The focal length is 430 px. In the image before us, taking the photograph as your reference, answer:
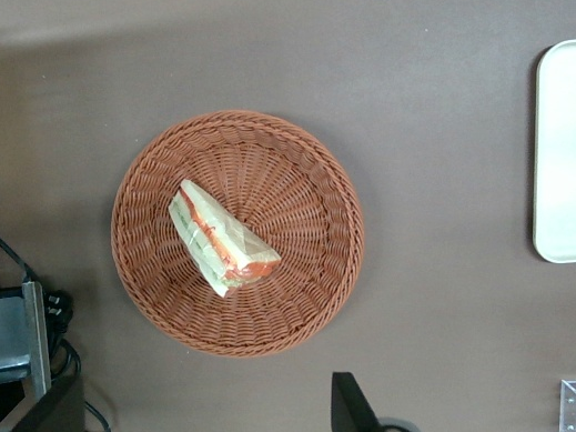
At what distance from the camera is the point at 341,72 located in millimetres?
512

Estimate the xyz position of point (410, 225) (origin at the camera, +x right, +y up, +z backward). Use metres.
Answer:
(0.153, -0.012, -0.549)

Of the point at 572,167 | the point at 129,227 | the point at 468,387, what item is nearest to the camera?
the point at 129,227

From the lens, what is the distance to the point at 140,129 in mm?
522

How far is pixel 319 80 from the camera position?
514 mm

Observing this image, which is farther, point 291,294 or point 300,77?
point 291,294

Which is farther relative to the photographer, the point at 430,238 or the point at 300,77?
the point at 430,238

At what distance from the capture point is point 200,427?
60.3 cm

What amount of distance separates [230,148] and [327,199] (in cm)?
13.2

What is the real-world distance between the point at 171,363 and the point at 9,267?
0.825ft

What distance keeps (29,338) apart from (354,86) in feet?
1.587

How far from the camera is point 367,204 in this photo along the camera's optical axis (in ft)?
1.782

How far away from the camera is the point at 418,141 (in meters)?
0.529

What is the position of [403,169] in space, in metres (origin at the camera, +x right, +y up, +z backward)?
(0.142, 0.058, -0.535)

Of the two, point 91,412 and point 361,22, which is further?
point 91,412

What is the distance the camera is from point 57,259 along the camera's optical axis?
0.554 m

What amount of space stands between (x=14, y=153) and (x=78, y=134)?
0.087 meters

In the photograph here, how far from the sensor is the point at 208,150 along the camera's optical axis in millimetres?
513

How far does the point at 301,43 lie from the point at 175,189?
23.1 centimetres

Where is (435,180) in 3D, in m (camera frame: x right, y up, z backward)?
(0.182, 0.044, -0.538)

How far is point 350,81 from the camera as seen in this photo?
514 millimetres

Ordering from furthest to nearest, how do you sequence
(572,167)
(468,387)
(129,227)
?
(468,387), (572,167), (129,227)

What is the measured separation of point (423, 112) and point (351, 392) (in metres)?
0.452
